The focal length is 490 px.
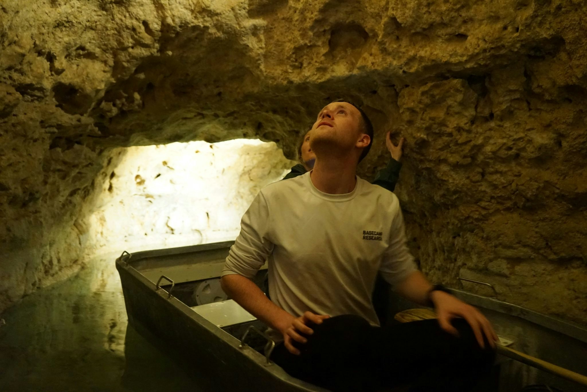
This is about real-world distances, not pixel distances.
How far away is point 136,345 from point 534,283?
2.08m

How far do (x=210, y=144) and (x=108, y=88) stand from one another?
125 inches

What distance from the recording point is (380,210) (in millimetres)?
1623

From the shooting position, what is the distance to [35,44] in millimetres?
2590

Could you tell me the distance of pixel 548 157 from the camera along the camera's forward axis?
7.05 feet

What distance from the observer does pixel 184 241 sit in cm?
614

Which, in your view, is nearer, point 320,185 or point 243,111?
point 320,185

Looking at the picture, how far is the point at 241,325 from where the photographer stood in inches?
92.1

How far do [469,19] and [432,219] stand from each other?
1.07m

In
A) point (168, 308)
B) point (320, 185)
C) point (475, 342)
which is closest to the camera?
point (475, 342)

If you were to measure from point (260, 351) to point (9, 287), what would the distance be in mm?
2063

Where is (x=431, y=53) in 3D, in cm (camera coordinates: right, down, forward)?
(65, -67, 231)

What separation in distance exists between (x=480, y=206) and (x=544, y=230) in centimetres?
30

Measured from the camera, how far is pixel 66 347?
106 inches

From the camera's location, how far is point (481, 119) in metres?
2.32

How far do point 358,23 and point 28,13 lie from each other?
1717 mm

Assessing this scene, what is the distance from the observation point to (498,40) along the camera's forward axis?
6.81 feet

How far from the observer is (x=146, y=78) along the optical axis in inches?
125

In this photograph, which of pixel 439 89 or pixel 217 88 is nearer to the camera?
pixel 439 89

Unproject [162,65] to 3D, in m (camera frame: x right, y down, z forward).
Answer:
(-0.85, -0.84, 3.16)

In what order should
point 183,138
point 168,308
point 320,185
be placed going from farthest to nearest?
point 183,138 > point 168,308 > point 320,185

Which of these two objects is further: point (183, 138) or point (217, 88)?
point (183, 138)

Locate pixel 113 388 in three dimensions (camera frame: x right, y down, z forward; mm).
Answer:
(-829, 885, 2262)
